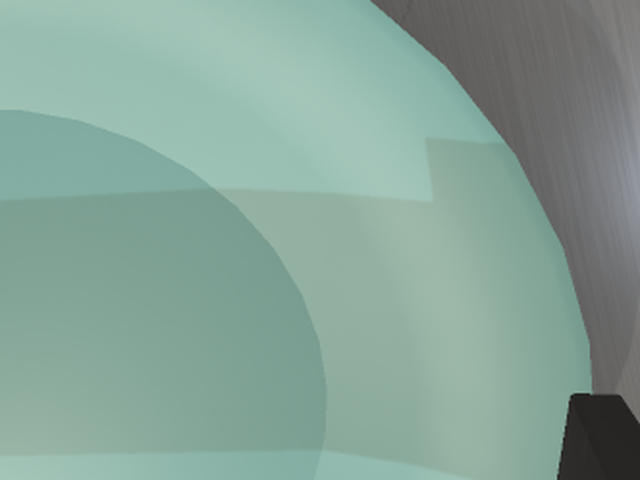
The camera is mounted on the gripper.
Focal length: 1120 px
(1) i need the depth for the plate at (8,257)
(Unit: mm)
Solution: 226 millimetres.
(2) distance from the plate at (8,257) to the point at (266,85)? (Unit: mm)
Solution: 67 millimetres.
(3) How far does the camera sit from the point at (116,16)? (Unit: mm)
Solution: 196 millimetres.
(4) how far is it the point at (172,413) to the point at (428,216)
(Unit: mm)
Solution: 74 millimetres.
